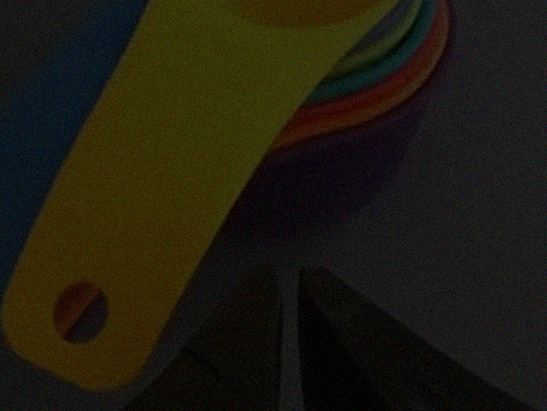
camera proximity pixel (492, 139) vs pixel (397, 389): pixel (397, 389)
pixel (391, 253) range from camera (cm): 20
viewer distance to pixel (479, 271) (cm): 20
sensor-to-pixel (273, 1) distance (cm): 16
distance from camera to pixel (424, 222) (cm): 21
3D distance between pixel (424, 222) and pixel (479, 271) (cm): 2
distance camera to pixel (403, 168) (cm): 22
